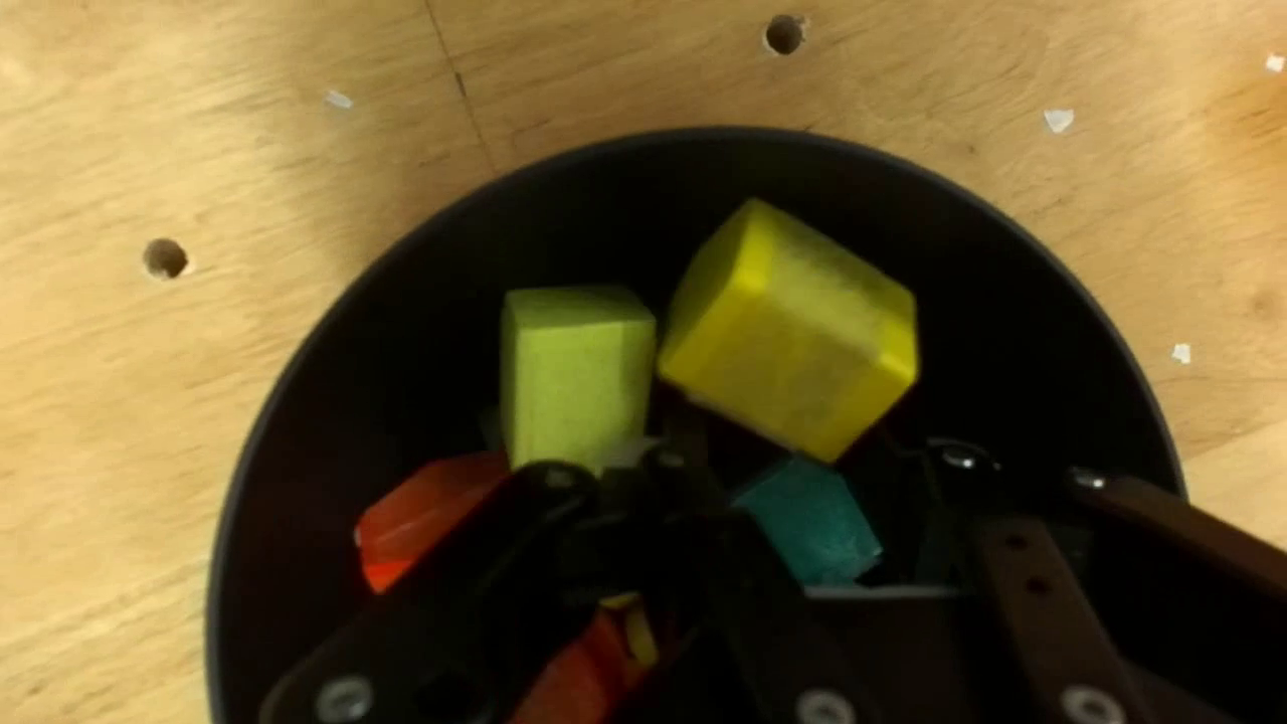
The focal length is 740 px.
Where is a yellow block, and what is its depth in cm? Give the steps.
Position in the image: (794, 326)
Edges: (684, 275), (899, 400)
Apparent span = √((899 − 684)² + (400 − 275)²) = 249 px
Physical span ≈ 4.9 cm
Distance from the camera = focal length × physical span / apparent span = 740 × 4.9 / 249 = 14.6 cm
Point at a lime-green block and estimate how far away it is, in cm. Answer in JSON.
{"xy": [579, 377], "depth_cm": 14.6}
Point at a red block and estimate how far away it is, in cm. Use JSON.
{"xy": [432, 513], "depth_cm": 15.1}
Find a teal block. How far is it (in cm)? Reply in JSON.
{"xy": [808, 522], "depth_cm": 16.0}
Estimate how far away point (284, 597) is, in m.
0.132
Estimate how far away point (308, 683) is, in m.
0.079
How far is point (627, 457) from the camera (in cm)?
15.3
